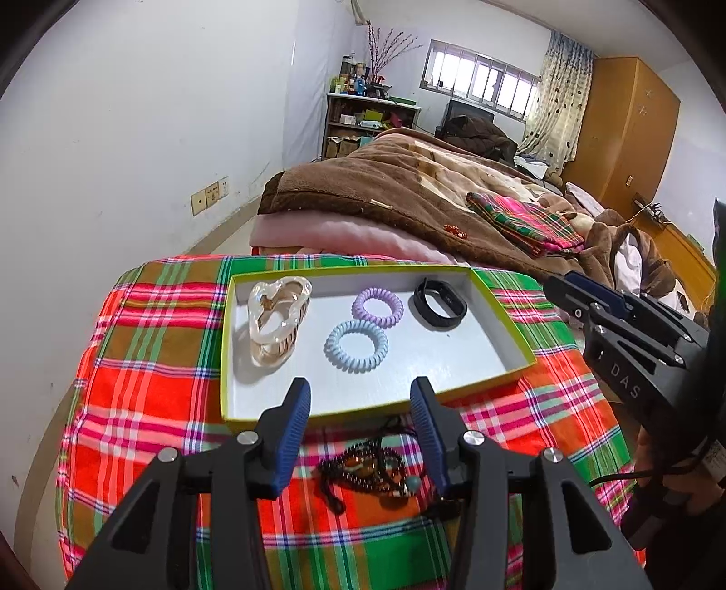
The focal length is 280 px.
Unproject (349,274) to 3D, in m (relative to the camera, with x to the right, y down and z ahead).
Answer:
(-0.010, -0.040, 0.293)

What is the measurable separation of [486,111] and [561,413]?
258.7cm

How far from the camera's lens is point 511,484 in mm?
60

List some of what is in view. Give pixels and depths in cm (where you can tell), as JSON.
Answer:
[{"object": "tray", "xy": [364, 409], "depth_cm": 18.0}, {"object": "bead necklace", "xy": [368, 467]}]

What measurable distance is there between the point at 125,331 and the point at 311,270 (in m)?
0.21

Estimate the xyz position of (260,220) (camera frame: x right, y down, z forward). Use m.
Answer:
(-0.184, -0.172, 0.480)

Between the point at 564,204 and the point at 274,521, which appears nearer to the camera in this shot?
the point at 274,521

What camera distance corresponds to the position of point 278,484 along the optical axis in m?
0.07

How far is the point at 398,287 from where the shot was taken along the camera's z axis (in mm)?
317

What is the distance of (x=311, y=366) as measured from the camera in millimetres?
234

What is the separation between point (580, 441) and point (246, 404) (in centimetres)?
32.9

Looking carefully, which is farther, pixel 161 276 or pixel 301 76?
pixel 301 76

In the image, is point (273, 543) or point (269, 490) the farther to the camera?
point (273, 543)

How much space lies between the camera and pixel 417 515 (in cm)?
15.7

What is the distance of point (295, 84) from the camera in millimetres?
1227

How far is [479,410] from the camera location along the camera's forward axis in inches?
8.88

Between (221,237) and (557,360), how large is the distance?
1.33m

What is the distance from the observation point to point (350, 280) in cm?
29.7
